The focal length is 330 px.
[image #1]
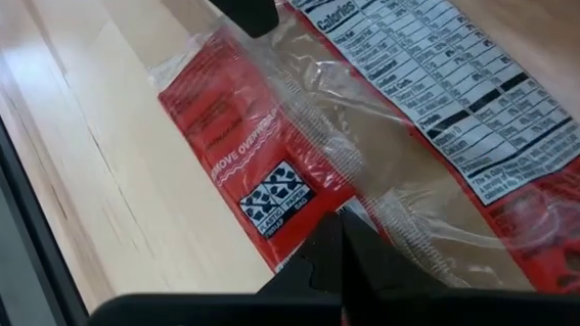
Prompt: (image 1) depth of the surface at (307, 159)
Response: The distance from the camera to the surface at (307, 159) comes out to 12.1cm.

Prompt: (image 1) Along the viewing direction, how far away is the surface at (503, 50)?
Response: The distance from the camera to the surface at (503, 50) is 10.8cm.

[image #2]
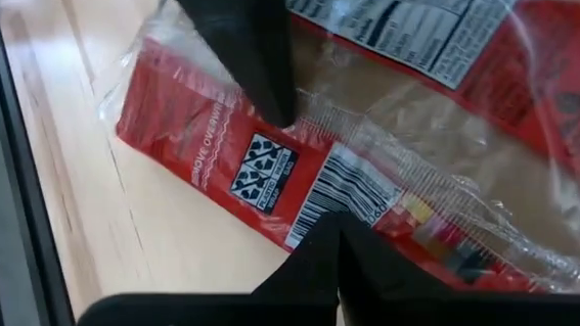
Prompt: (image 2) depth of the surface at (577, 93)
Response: The surface at (577, 93) has a depth from the camera of 10.1cm.

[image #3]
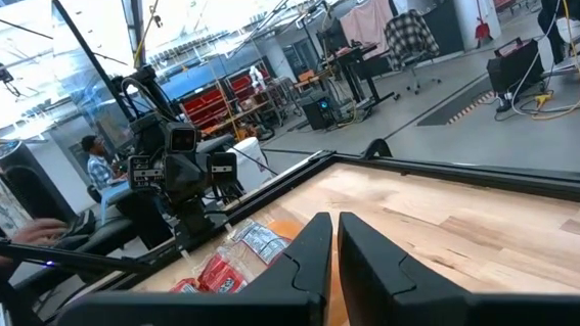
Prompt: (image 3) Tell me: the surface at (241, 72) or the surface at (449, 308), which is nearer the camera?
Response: Comparing the surface at (241, 72) with the surface at (449, 308), the nearer to the camera is the surface at (449, 308).

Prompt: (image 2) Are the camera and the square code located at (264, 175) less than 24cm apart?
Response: yes

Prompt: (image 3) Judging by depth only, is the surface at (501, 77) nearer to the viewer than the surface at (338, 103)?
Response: yes

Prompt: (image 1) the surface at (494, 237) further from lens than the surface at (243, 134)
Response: no

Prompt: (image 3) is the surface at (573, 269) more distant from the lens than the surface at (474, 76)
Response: no

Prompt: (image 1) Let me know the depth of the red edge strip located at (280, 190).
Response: Along the camera's viewing axis, the red edge strip located at (280, 190) is 12.1cm out.

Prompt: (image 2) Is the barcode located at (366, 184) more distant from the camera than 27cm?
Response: no

